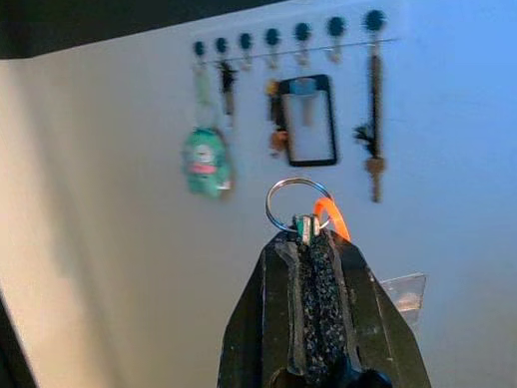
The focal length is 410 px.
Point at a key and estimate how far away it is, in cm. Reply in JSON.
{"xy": [375, 165], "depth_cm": 42.2}
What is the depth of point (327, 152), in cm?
45.9
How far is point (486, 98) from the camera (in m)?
0.35
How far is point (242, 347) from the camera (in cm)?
7.4
